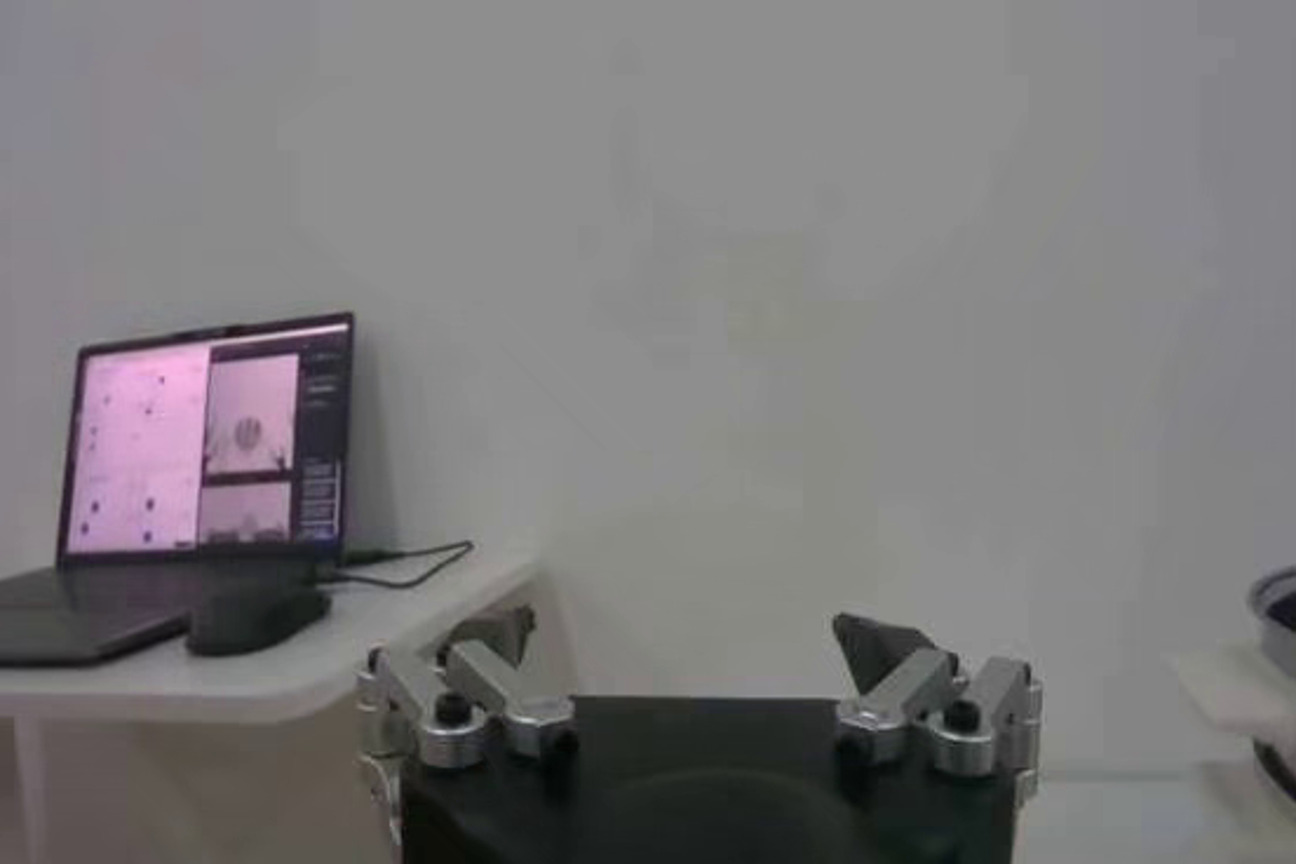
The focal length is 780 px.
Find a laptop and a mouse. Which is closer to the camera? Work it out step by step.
Laptop: pixel (200, 510), depth ≈ 78.8 cm
Mouse: pixel (243, 618), depth ≈ 50.4 cm
Comparison: 50.4 < 78.8
Closer to the camera: mouse
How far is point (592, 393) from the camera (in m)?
0.73
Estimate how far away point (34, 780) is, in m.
0.91
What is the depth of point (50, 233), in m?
0.90
